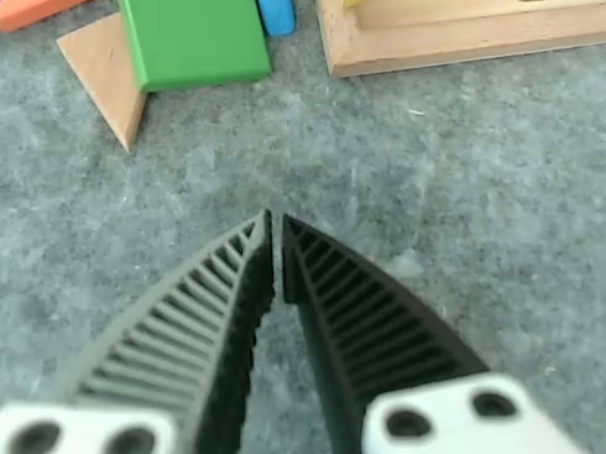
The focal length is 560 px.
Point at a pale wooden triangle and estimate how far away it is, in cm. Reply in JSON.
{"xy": [108, 77], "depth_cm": 15.3}
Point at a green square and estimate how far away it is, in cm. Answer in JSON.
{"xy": [189, 19], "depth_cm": 15.2}
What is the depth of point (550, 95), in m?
0.168
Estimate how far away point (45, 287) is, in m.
0.146
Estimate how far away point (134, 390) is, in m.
0.081
